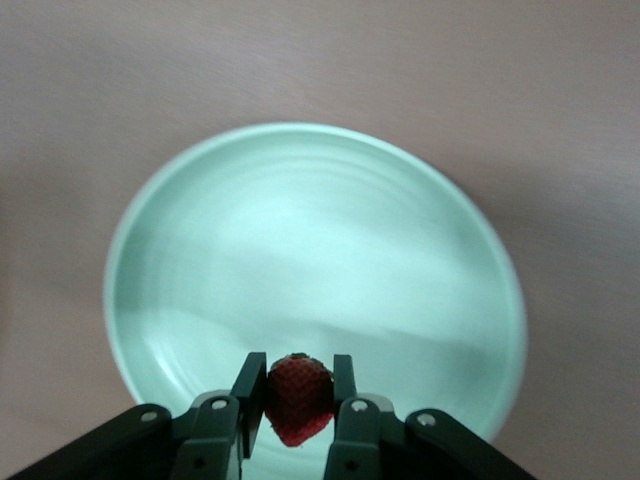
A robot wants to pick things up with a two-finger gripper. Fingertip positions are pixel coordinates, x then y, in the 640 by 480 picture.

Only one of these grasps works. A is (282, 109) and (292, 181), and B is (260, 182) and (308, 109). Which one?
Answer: A

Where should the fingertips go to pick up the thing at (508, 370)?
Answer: [[278, 101], [288, 190]]

